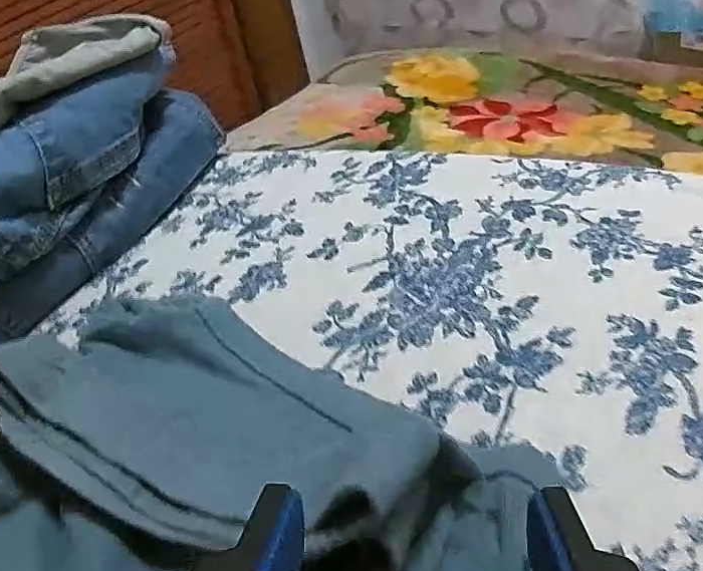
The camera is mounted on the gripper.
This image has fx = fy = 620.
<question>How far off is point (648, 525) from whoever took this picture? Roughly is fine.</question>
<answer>Roughly 6 inches</answer>
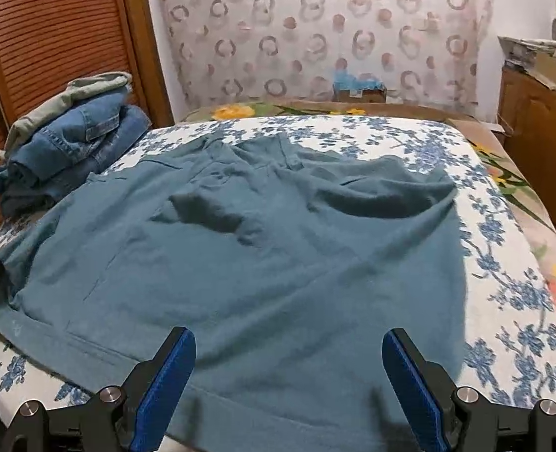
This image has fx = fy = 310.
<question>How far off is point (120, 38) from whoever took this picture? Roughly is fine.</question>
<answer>Roughly 42 inches</answer>
